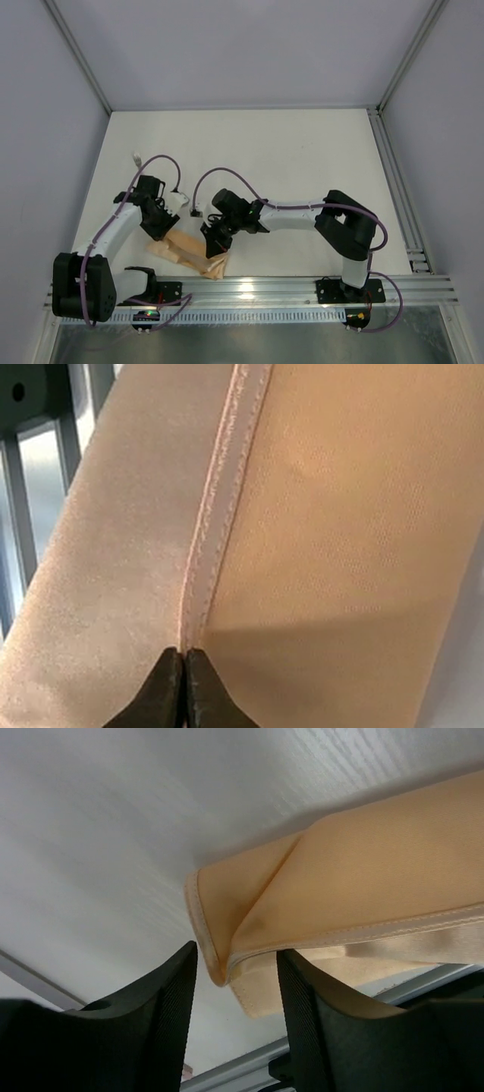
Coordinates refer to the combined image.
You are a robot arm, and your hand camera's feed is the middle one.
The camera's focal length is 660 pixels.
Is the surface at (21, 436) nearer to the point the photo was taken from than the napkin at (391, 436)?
No
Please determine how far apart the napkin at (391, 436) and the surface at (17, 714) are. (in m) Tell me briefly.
Best guess: 0.11 m.
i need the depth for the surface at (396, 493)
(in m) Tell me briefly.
0.15 m, roughly.
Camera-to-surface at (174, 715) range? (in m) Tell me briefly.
The camera is 0.10 m from the surface at (174, 715).
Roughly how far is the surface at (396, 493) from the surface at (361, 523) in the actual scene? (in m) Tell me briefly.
It comes to 0.01 m.
